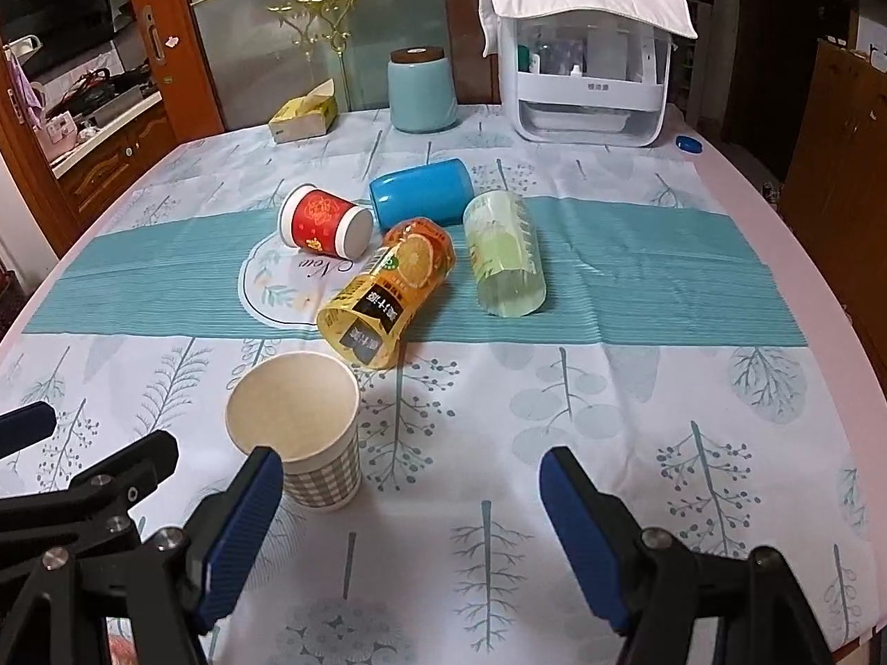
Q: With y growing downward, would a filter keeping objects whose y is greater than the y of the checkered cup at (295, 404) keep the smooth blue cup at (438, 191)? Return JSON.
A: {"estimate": "no"}
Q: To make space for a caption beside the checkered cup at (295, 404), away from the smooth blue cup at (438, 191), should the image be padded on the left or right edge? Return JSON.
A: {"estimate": "left"}
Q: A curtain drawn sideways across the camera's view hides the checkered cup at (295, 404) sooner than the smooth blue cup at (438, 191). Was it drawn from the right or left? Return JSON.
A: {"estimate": "left"}
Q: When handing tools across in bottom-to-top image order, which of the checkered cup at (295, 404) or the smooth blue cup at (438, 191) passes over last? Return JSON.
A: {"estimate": "the smooth blue cup"}
